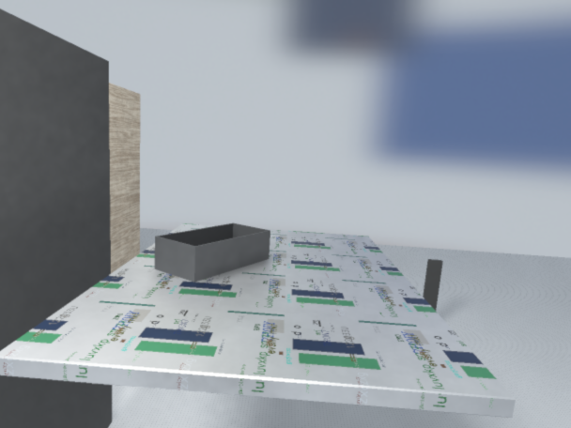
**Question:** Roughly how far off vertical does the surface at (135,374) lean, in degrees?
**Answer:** 1

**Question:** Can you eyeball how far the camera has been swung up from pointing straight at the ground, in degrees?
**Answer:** 81

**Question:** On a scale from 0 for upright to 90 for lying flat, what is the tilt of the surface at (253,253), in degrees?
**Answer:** 0

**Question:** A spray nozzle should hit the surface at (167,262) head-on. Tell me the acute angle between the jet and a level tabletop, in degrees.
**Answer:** 0

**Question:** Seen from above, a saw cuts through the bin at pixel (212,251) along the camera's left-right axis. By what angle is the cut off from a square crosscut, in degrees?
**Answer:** 33

